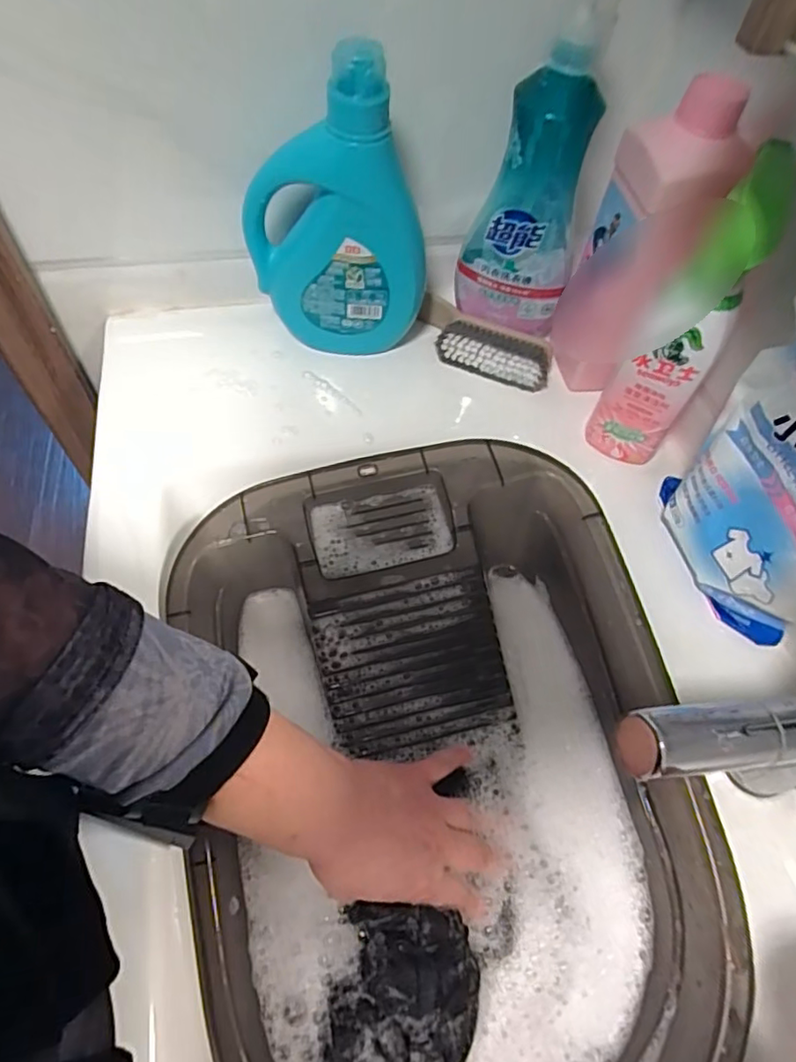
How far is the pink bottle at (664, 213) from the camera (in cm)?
48.9
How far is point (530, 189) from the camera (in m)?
0.47
